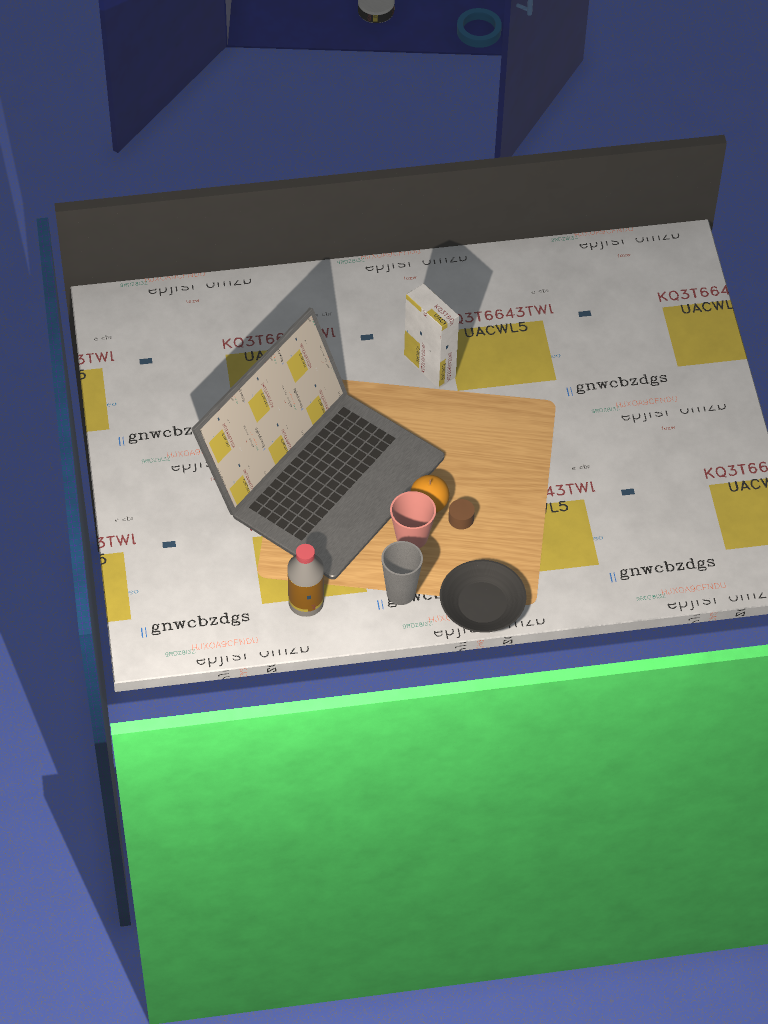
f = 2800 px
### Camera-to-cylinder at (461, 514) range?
4.65 m

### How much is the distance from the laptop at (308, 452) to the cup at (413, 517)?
0.22 m

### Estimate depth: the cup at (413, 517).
4.66 m

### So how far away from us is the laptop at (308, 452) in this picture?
4.74 m

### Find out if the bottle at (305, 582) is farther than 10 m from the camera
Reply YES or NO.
NO

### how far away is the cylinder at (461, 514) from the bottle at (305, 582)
0.32 m

